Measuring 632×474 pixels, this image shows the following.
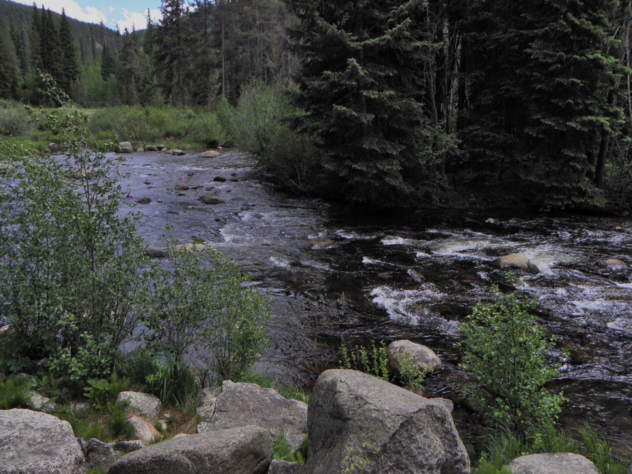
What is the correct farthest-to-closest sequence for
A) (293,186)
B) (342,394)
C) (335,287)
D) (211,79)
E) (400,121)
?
(211,79)
(293,186)
(400,121)
(335,287)
(342,394)

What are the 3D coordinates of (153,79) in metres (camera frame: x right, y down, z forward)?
(-25.69, -24.81, 69.31)

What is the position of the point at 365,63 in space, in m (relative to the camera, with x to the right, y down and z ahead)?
(1.83, -6.39, 16.19)

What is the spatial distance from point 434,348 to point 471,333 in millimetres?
2563

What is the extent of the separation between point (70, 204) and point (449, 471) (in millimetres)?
5161

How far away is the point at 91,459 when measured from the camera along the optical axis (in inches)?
147

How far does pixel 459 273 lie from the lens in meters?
11.5

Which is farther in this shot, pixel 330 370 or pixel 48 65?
pixel 48 65

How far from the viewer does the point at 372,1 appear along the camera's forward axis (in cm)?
1625

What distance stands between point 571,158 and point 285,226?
10.8 m

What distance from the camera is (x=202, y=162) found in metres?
31.0

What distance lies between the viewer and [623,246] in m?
13.2

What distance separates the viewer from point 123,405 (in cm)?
496

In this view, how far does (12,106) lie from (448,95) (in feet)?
144

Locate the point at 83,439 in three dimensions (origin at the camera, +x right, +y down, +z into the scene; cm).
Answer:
(-223, 194, 421)

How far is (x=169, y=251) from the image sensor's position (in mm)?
5965

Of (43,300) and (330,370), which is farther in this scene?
(43,300)

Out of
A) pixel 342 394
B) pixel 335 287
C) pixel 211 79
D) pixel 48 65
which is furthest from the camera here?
pixel 48 65

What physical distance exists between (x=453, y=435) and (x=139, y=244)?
4.79m

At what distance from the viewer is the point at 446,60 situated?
61.4ft

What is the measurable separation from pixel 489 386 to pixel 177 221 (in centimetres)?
1328

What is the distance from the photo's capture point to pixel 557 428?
581 cm

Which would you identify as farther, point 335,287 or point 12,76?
point 12,76
